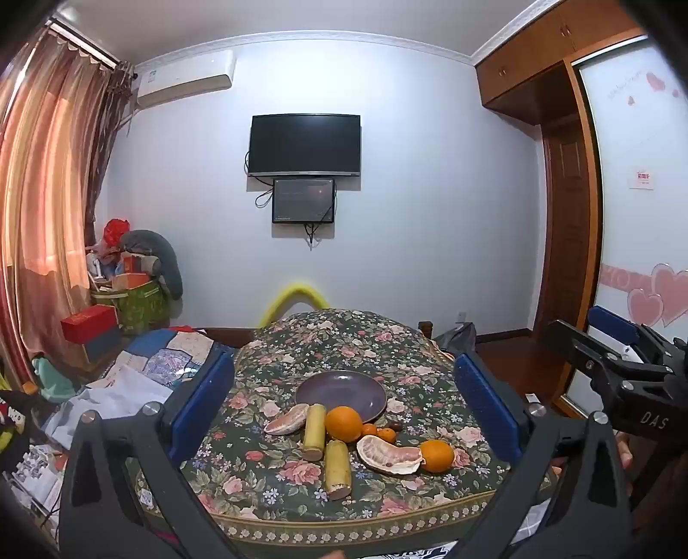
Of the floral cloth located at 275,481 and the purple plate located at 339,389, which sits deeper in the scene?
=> the purple plate
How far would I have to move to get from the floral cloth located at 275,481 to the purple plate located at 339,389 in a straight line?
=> 30 centimeters
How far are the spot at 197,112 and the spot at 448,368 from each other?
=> 215 centimeters
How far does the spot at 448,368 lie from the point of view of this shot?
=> 70 centimeters
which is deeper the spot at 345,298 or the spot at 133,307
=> the spot at 345,298
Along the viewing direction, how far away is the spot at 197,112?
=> 143 centimeters
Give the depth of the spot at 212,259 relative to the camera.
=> 166 centimeters
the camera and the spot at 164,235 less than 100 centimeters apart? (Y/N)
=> N
